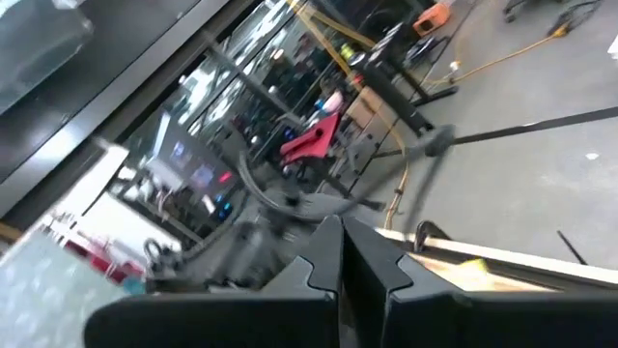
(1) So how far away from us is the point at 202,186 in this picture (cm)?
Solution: 128.4
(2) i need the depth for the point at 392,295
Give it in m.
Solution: 0.058
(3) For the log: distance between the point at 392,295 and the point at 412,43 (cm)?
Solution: 446.0
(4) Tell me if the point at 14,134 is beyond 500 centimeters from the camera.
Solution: nope
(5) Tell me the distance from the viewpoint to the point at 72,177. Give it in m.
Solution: 2.810
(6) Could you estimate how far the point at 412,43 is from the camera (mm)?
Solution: 3995
